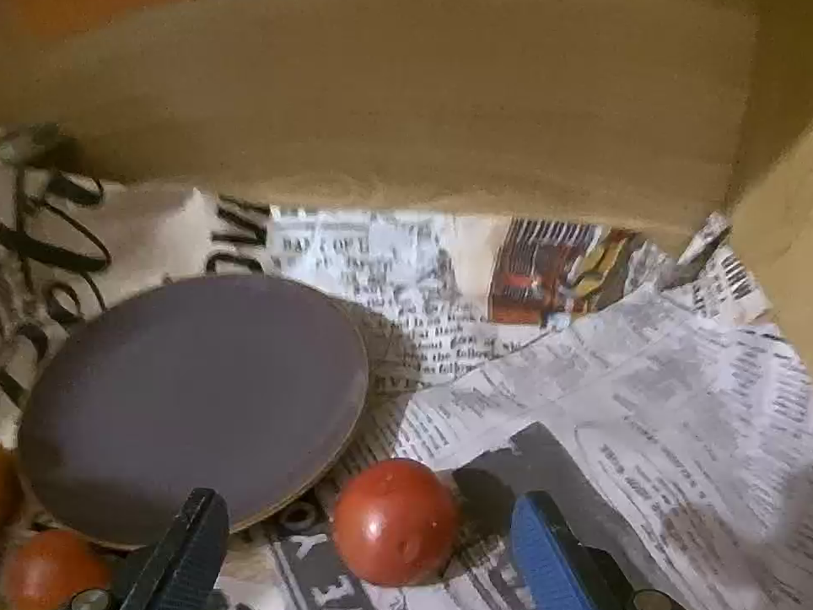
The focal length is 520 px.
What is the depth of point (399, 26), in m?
0.265
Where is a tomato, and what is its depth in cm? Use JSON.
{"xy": [393, 519], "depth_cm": 18.2}
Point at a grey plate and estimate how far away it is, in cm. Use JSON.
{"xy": [234, 381], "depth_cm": 27.7}
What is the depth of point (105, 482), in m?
0.230
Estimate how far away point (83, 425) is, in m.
0.256
